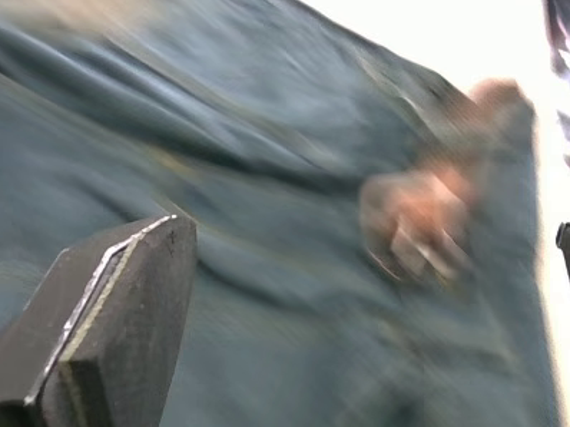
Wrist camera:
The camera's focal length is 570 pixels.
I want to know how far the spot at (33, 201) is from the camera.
26.1 cm

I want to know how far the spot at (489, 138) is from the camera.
41.3 cm

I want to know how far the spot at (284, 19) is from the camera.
45.8 cm

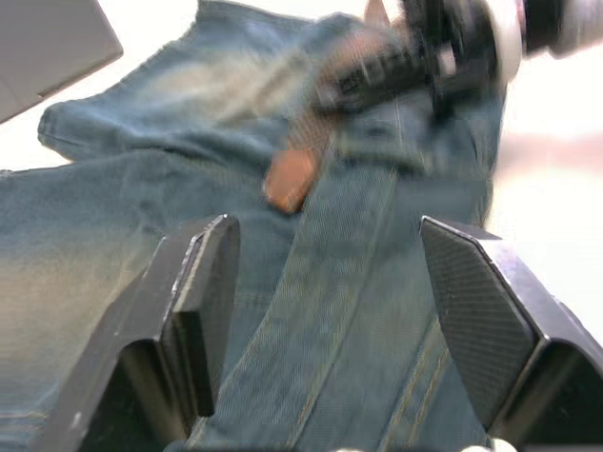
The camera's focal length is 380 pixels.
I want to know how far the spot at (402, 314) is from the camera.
20.0 cm

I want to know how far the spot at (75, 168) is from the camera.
32.7 cm

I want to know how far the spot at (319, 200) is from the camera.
25.7 cm

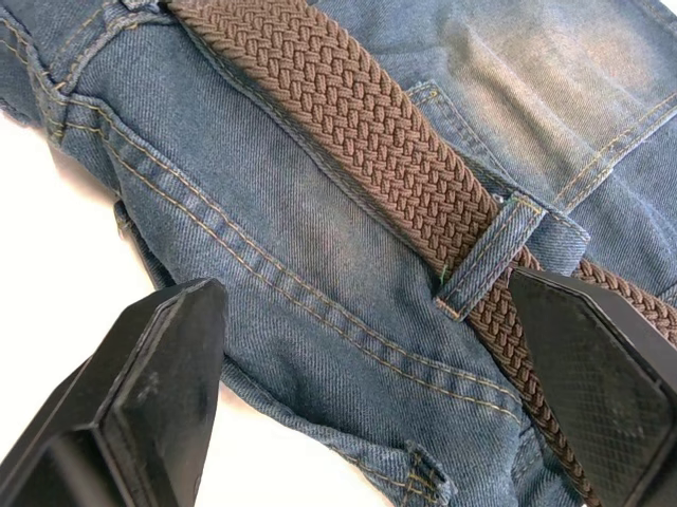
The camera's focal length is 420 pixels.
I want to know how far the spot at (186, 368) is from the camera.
7.4 cm

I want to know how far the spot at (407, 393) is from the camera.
12.2 cm

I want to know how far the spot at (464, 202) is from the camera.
12.9 cm

